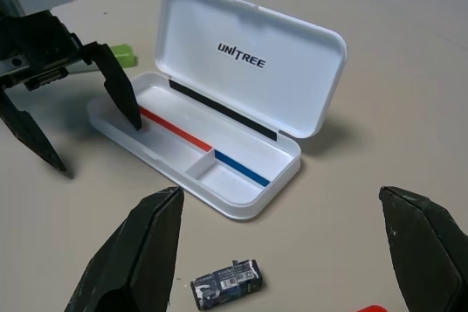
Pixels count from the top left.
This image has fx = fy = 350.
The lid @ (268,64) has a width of 3.6 inches.
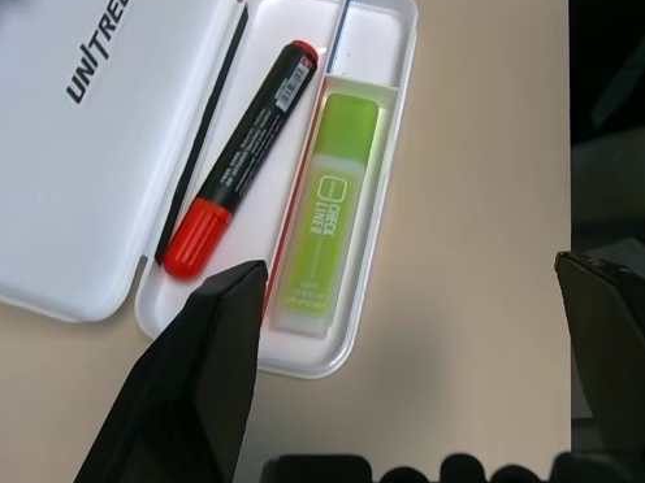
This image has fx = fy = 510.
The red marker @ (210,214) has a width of 0.6 inches.
